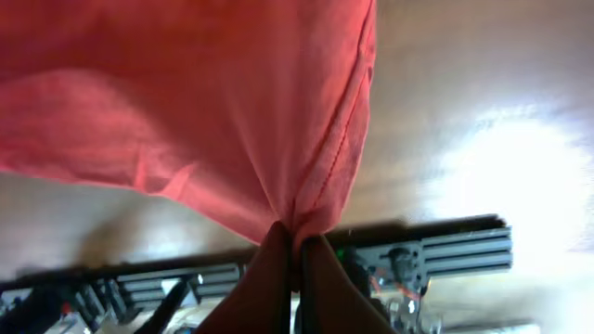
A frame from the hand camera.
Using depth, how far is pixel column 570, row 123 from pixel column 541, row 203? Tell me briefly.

Close to 9.4 centimeters.

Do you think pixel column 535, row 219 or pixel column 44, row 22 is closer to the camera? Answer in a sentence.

The nearer one is pixel column 44, row 22.

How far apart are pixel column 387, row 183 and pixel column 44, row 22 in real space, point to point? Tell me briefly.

About 41.0 centimeters.

